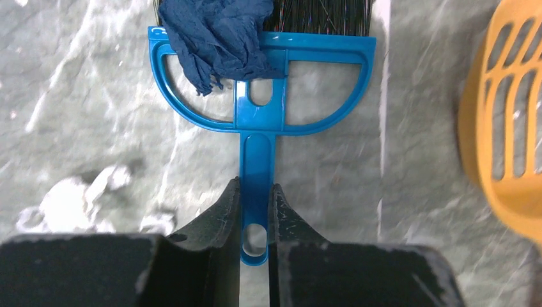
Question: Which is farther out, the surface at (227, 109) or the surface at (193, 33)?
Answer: The surface at (227, 109)

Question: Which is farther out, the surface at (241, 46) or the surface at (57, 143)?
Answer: The surface at (57, 143)

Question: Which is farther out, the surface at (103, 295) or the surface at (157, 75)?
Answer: The surface at (157, 75)

